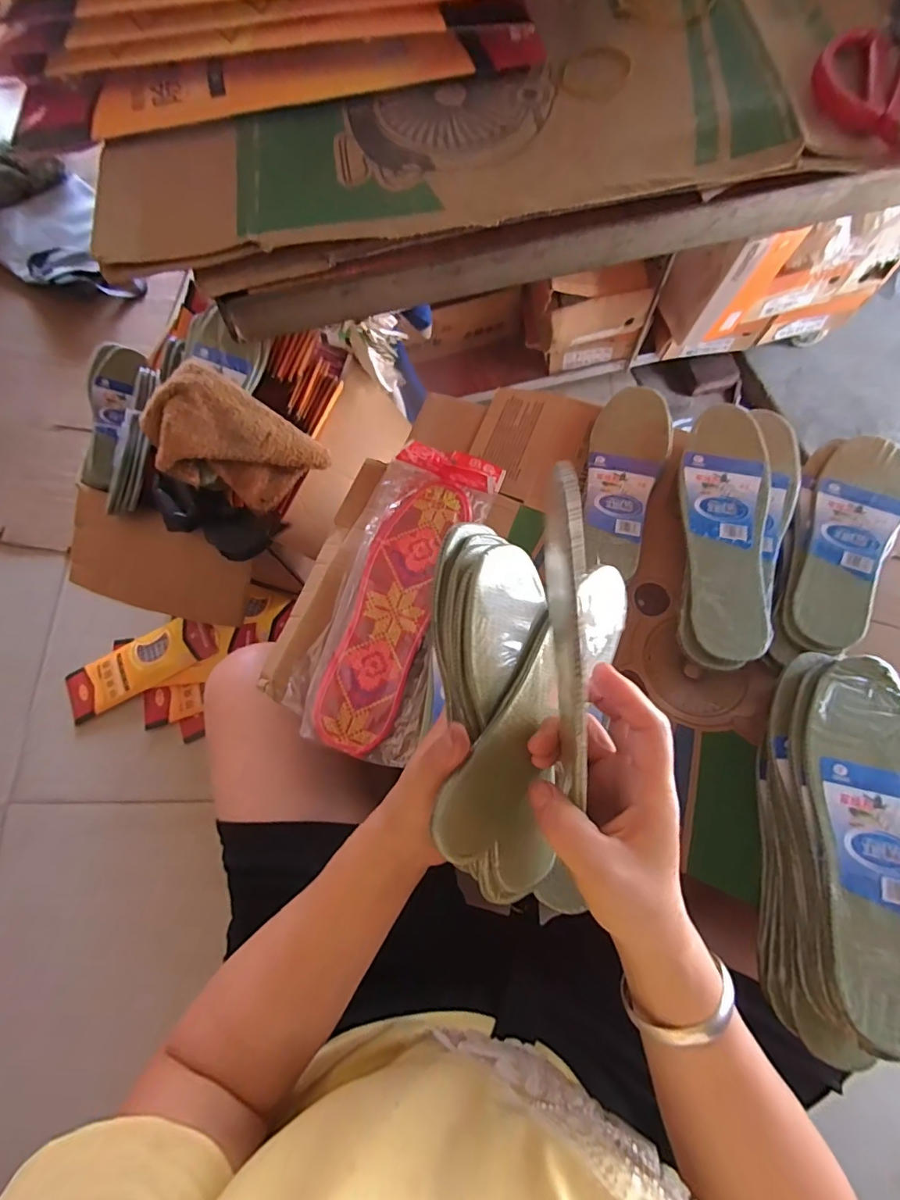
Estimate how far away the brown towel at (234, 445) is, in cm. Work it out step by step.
Edge pixels: (150, 397), (289, 495)
Actual span ≈ 21.9 cm
Apparent span = √((289 − 150)² + (495 − 397)²) = 170 px
Focal length ≈ 490 px
Depth = focal length × actual span ÷ apparent span = 490 × 21.9 ÷ 170 = 63.1 cm
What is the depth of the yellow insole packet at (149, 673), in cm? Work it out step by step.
Edge pixels: (69, 699), (213, 628)
Actual span ≈ 31.2 cm
Apparent span = √((213 − 69)² + (699 − 628)²) = 161 px
Depth = focal length × actual span ÷ apparent span = 490 × 31.2 ÷ 161 = 95.0 cm
